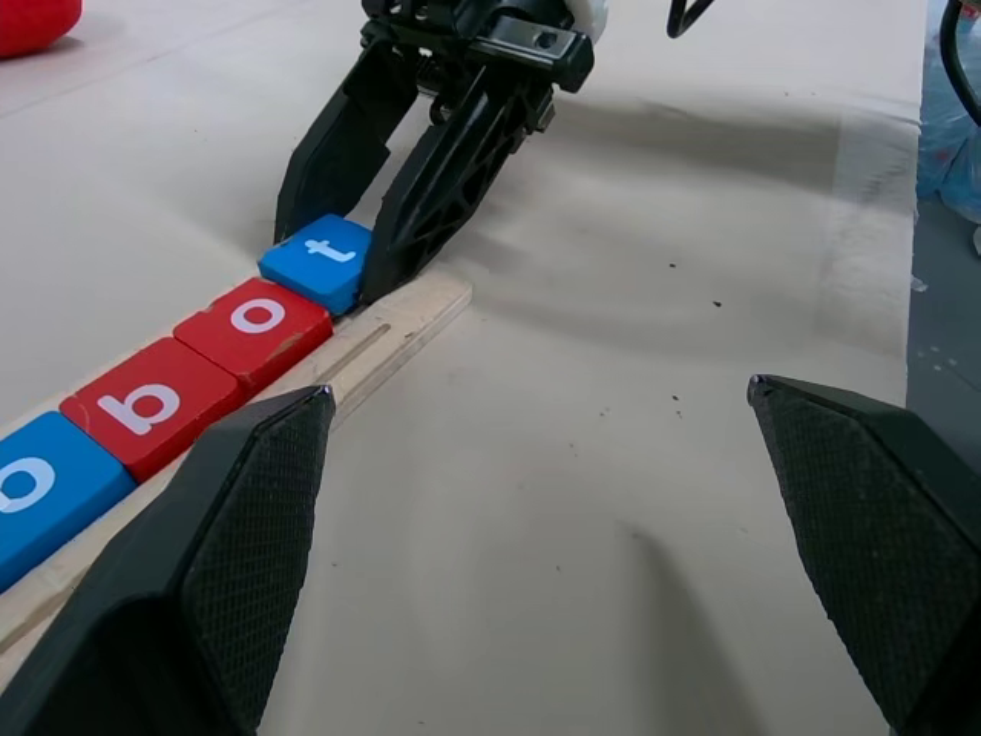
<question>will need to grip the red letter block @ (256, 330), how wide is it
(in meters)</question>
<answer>0.030 meters</answer>
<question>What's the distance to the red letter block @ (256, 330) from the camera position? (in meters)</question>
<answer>0.161 meters</answer>
